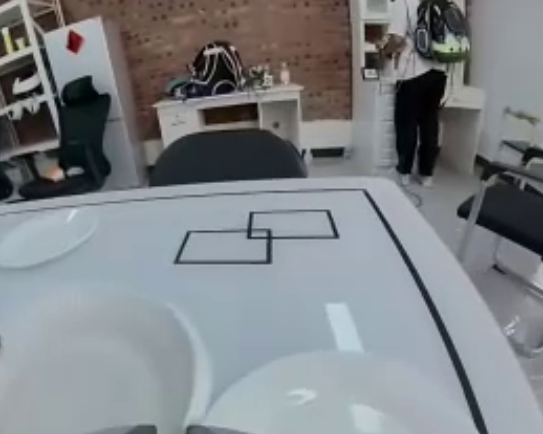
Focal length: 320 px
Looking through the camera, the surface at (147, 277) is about one foot away.
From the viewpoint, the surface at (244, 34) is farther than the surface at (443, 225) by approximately two feet.
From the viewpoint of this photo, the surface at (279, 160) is three feet away.
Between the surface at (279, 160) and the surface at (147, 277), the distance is two feet.
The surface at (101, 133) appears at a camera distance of seven feet.
